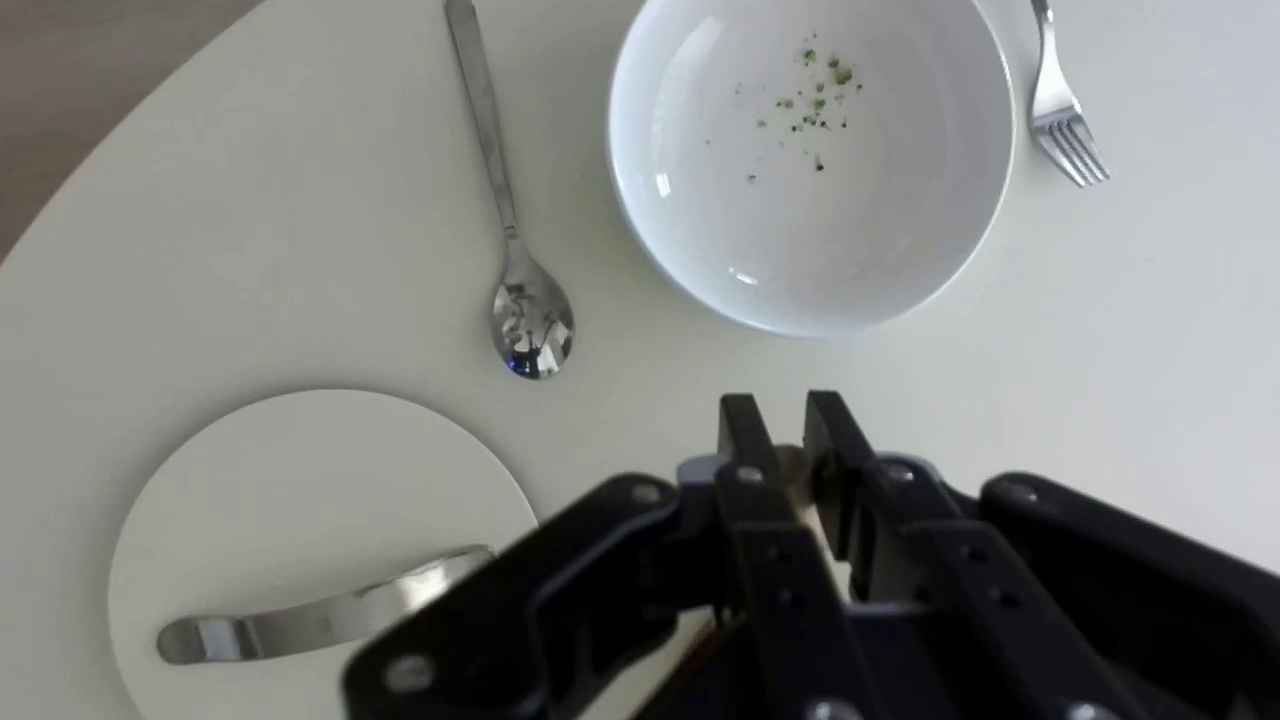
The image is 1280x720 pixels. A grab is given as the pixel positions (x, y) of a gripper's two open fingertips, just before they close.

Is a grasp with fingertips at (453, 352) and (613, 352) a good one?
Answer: Yes

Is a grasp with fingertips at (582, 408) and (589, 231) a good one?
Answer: No

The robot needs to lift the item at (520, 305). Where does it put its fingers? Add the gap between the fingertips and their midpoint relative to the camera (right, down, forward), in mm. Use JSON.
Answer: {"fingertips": [[474, 328], [592, 320]], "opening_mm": 57, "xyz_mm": [-54, -18, 357]}

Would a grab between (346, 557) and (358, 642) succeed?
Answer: Yes

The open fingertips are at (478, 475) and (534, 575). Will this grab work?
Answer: No

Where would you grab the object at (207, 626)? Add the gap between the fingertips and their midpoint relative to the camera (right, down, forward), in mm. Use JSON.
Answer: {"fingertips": [[322, 561], [352, 643]], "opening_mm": 43, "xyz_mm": [-147, 115, 350]}

